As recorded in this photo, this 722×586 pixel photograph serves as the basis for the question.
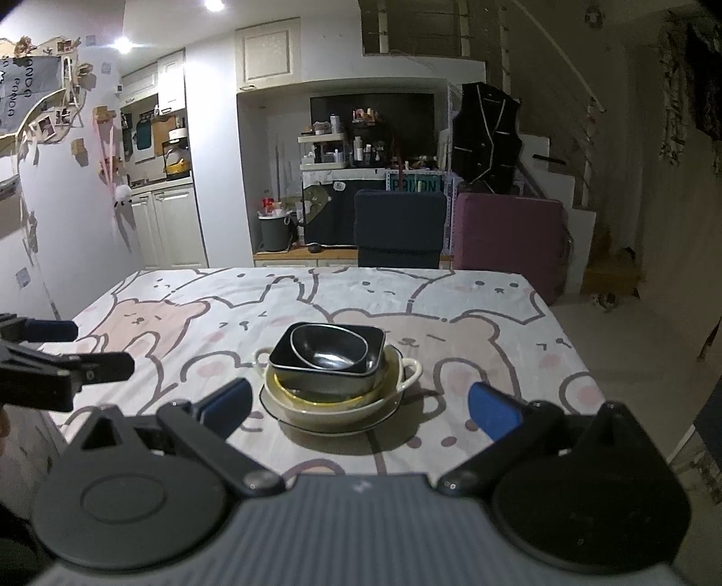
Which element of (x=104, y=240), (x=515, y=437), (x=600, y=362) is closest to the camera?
(x=515, y=437)

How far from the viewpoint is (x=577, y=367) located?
47.6 centimetres

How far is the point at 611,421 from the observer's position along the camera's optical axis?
0.069 m

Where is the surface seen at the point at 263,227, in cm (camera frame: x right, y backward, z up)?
(-74.7, -241.1, 58.2)

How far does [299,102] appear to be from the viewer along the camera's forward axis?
7.513ft

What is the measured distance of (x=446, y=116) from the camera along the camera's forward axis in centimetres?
211.3

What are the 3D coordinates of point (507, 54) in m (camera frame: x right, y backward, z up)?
(0.946, -1.573, 1.633)

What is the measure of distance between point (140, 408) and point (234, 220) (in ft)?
7.112

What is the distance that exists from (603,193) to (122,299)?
10.011ft

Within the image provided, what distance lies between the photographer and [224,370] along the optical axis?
1.696 ft

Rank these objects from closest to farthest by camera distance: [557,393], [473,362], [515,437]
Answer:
1. [515,437]
2. [557,393]
3. [473,362]

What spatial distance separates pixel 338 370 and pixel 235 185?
224.9 centimetres

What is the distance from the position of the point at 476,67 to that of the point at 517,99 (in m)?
0.336

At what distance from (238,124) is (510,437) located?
98.40 inches

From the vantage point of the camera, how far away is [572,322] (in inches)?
77.48

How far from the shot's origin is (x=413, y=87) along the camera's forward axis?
2.036 meters

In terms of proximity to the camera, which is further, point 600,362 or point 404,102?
point 404,102

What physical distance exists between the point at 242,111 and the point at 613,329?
305.2cm

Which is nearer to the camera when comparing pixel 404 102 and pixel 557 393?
pixel 557 393

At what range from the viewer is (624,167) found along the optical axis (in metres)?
2.050

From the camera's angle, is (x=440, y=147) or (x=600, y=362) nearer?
(x=600, y=362)

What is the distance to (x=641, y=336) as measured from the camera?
1752 mm

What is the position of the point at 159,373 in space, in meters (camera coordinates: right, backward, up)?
(-0.356, -0.502, -0.121)
